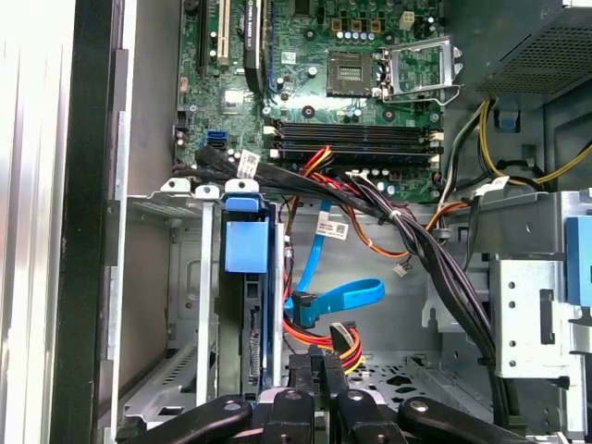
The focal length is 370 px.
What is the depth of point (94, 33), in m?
0.175
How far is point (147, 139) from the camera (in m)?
0.266
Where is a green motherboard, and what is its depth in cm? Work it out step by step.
Position in the image: (319, 71)
Opposite edges: (178, 100), (412, 100)
Size in pixels = 412 − 178 = 234 px
Actual size ≈ 21.5 cm
Depth = focal length × actual size / size in pixels = 370 × 21.5 / 234 = 34.0 cm
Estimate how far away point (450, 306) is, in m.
0.224
